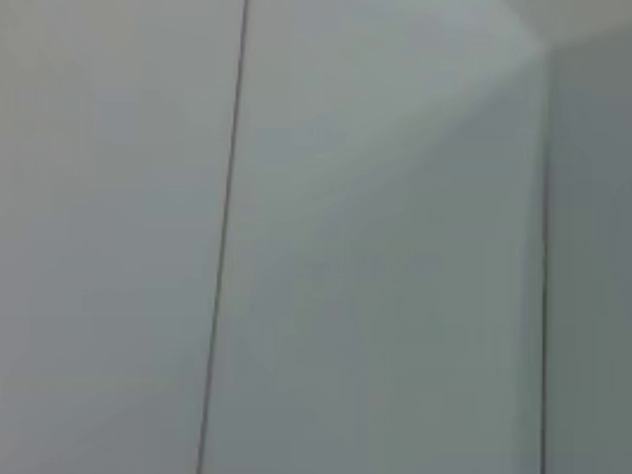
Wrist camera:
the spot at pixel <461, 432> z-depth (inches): 38.3
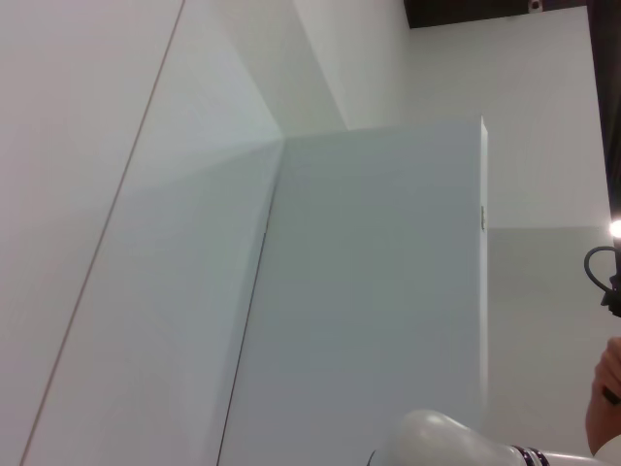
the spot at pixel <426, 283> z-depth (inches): 37.2
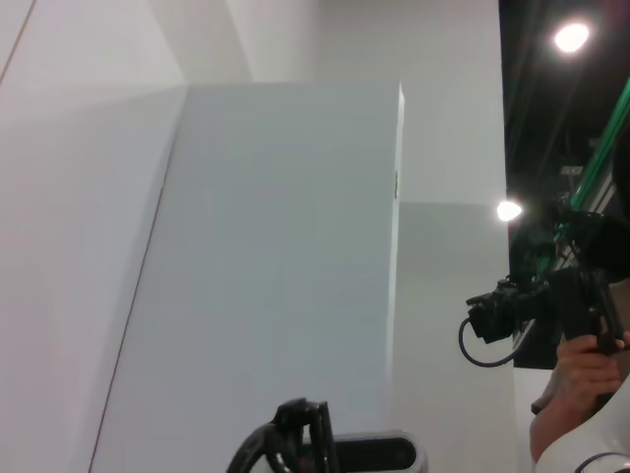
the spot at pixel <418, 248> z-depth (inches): 78.4
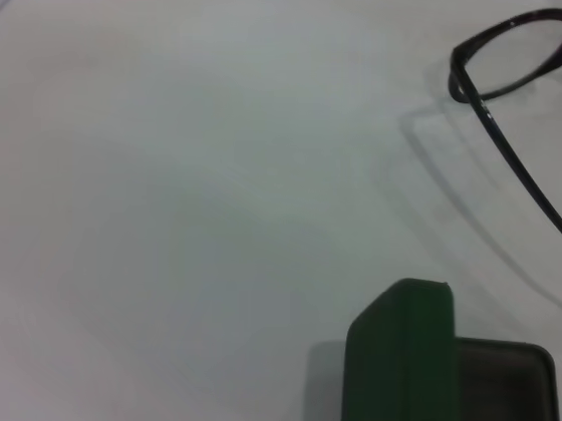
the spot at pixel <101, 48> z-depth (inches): 14.9
